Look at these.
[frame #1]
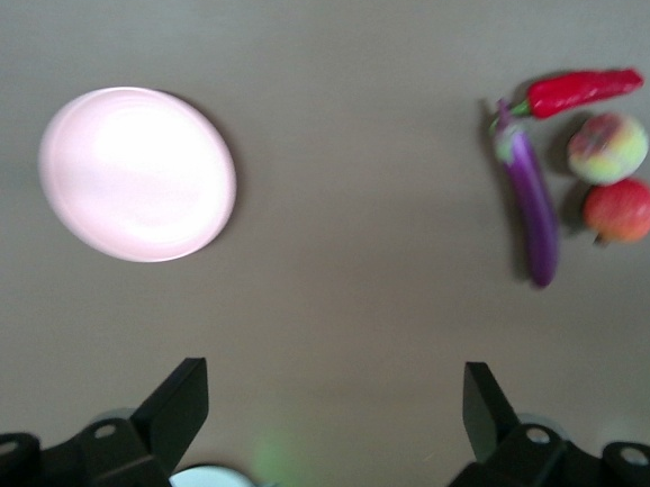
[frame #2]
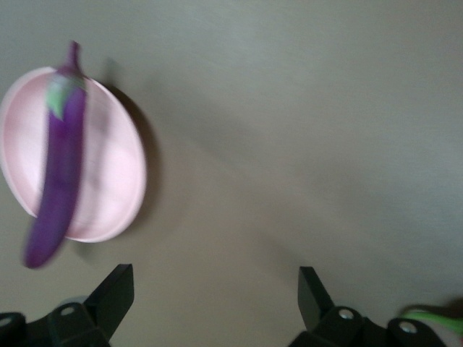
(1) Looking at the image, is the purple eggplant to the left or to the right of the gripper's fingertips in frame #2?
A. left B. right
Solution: A. left
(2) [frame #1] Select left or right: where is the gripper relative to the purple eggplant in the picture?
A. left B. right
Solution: A. left
